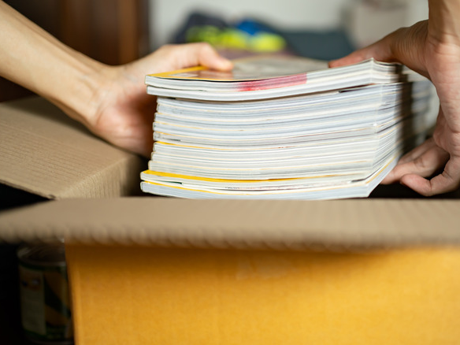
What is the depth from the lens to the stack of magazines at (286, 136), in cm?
55.7
